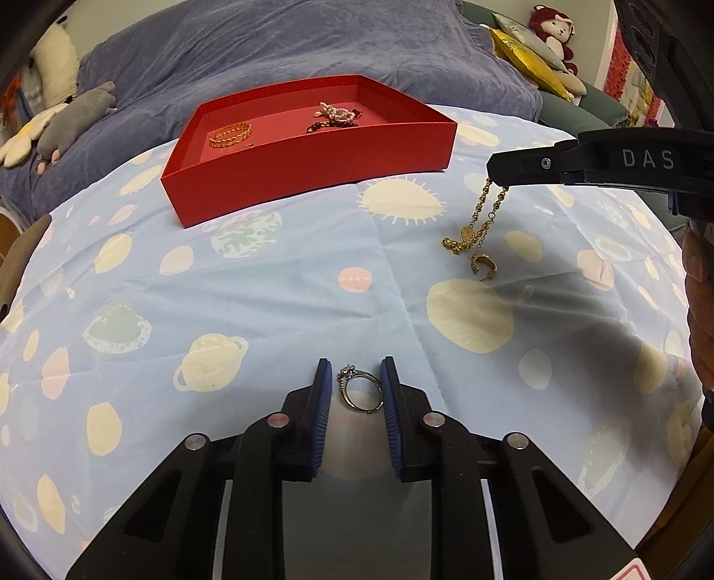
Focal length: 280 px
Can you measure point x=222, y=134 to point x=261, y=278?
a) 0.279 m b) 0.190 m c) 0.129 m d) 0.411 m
a
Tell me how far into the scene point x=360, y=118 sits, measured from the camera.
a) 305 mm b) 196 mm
a
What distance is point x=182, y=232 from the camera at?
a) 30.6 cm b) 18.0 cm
b
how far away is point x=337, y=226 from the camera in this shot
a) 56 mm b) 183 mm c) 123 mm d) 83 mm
b
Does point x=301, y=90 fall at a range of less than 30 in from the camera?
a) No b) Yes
b
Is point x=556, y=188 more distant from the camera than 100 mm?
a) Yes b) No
a
